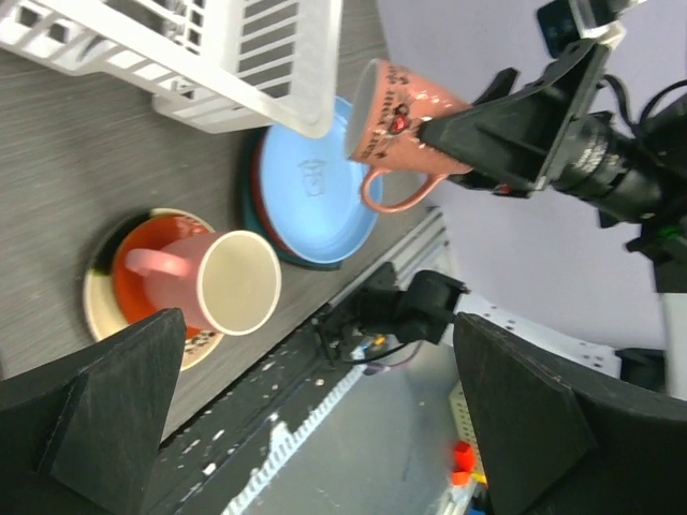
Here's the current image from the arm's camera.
To come in line with the gripper, the pink mug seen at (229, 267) has to travel across the image to the right.
Horizontal centring requires the dish rack seen at (232, 59) to move toward the right.
Direction to move the gripper sideways, away from the red saucer seen at (169, 227): right.
